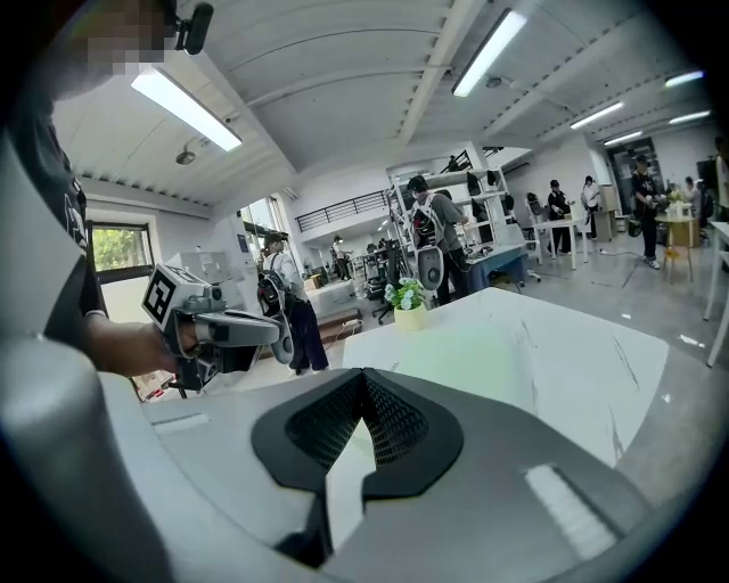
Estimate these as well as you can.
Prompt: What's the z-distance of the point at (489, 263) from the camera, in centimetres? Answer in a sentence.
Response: In this image, the depth of the point at (489, 263) is roughly 155.0 cm.

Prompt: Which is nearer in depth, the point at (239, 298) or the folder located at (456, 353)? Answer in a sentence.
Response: In the comparison between the point at (239, 298) and the folder located at (456, 353), the closer to the camera is the folder located at (456, 353).

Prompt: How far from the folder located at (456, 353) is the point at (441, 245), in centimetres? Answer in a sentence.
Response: The Euclidean distance from the point at (441, 245) to the folder located at (456, 353) measures 150.9 cm.

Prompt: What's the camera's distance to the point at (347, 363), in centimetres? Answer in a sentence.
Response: Measured from the camera, the point at (347, 363) is 51.2 cm away.

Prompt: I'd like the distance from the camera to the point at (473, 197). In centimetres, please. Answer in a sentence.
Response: The point at (473, 197) has a depth from the camera of 219.0 cm.

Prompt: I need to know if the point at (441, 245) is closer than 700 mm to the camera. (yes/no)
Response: no

